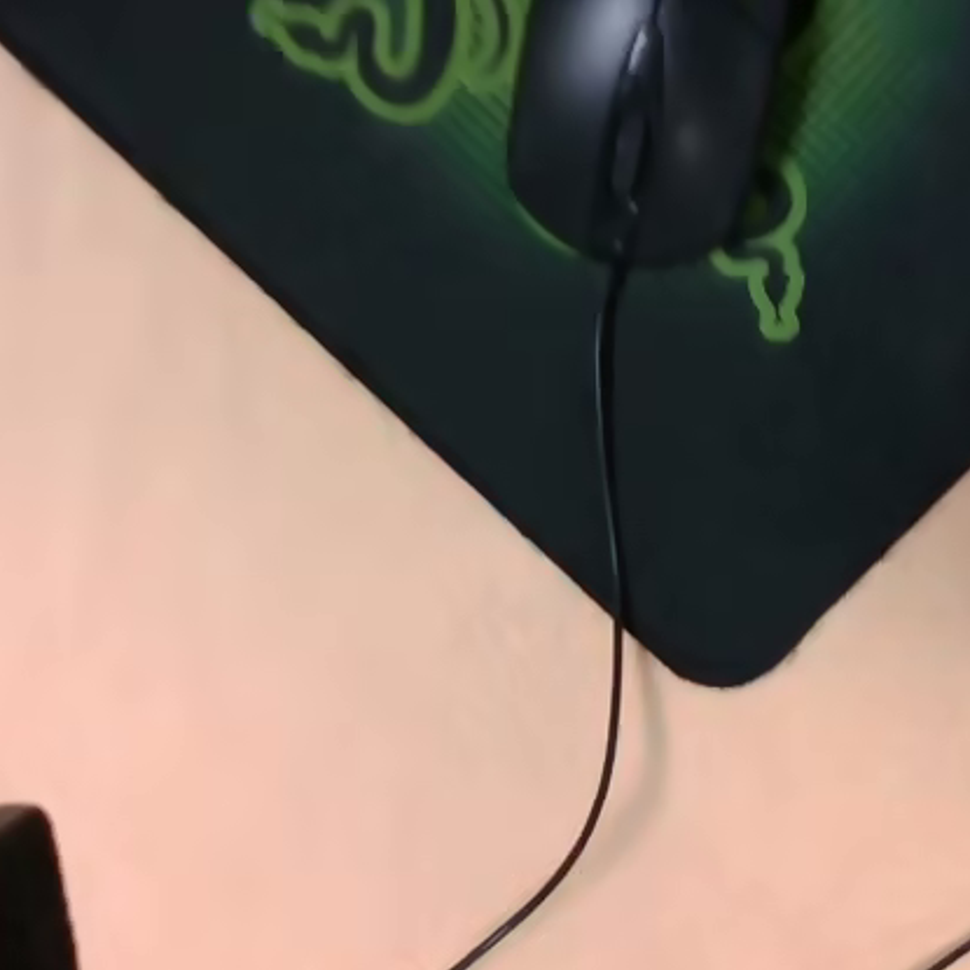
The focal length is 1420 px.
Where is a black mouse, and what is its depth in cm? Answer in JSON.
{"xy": [646, 71], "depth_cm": 31.2}
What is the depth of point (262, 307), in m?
0.36
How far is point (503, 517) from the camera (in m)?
0.37
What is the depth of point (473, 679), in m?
0.37
